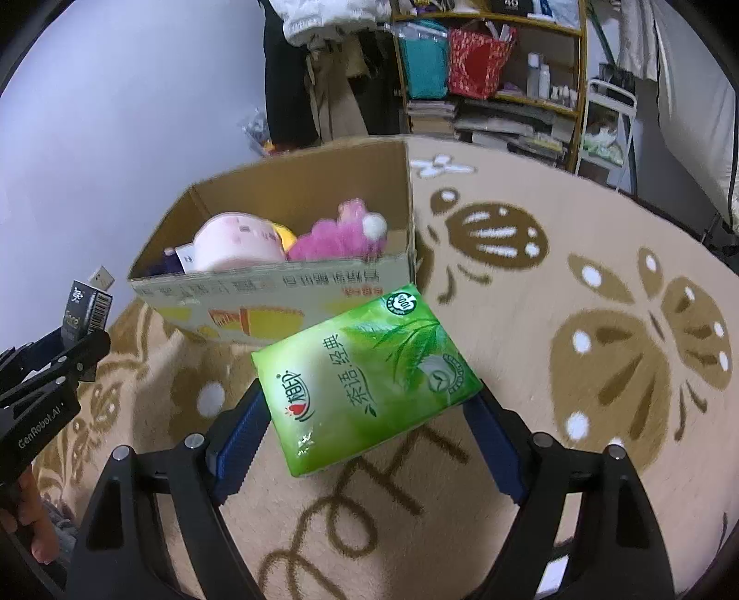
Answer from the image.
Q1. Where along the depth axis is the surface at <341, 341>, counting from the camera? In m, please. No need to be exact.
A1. Approx. 0.11 metres

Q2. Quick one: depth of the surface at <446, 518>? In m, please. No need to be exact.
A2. Approx. 0.15 metres

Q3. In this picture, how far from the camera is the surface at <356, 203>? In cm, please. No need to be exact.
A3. Approx. 27 centimetres

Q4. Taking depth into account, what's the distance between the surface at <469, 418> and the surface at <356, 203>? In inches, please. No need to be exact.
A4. Approx. 9 inches

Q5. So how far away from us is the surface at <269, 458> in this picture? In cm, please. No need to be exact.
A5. Approx. 19 centimetres

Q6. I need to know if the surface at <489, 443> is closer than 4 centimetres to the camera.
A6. No

